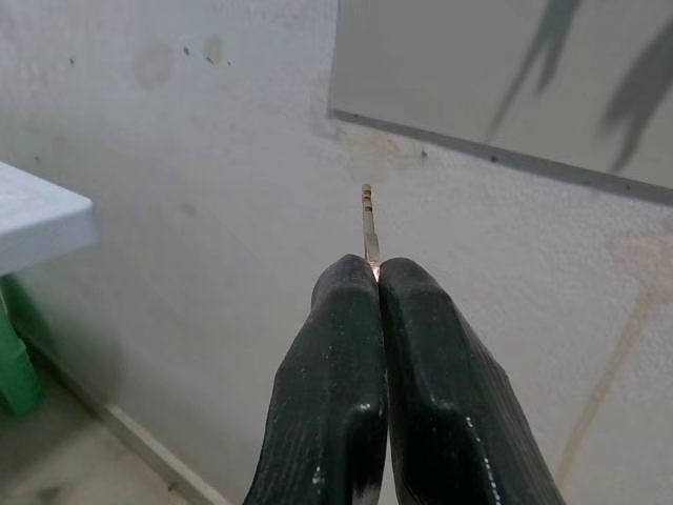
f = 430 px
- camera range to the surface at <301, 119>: 15.1 in
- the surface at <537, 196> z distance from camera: 11.4 in
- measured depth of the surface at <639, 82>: 9.3 in
